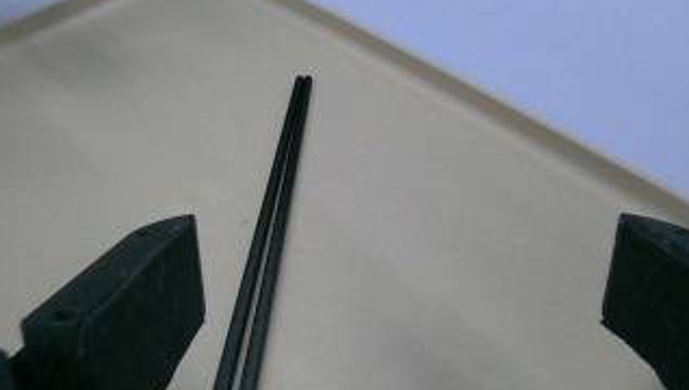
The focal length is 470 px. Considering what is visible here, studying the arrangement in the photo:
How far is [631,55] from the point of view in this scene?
0.832 feet

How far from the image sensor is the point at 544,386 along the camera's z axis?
0.486 ft

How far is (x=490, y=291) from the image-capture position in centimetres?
17.0

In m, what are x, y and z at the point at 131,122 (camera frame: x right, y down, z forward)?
(-0.108, -0.037, 0.244)

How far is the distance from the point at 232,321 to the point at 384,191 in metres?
0.082

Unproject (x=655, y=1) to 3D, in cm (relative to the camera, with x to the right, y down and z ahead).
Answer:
(19.3, -12.1, 28.6)

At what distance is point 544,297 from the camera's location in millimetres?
167

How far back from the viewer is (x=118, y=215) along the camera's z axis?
20.6 cm

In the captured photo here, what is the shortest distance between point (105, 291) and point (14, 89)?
0.852ft

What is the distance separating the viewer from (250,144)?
22.8 centimetres

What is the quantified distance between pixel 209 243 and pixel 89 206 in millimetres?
61

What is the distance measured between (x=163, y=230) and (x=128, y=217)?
0.136 meters

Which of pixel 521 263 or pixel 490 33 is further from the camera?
pixel 490 33

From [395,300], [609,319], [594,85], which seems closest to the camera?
[609,319]

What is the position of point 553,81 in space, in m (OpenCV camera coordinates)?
(0.110, -0.060, 0.244)

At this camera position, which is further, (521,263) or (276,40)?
(276,40)

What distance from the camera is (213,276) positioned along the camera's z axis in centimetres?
18.4

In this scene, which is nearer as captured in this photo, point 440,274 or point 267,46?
point 440,274

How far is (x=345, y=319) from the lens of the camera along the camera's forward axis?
168 mm

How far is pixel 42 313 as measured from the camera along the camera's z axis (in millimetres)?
62

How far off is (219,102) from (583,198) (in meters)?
0.181

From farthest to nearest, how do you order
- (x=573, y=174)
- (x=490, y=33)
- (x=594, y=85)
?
(x=490, y=33) > (x=594, y=85) > (x=573, y=174)

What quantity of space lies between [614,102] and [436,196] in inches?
4.38
